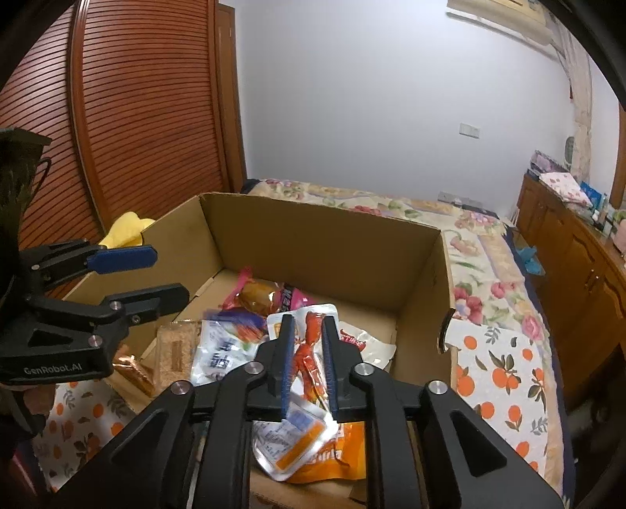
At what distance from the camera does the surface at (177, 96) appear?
73.0 cm
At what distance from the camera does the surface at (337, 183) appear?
204.5 cm
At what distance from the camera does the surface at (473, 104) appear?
119.8 cm
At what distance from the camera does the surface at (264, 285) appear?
28.5 cm
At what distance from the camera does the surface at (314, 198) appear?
123.2 cm
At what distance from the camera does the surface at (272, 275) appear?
33.2 cm
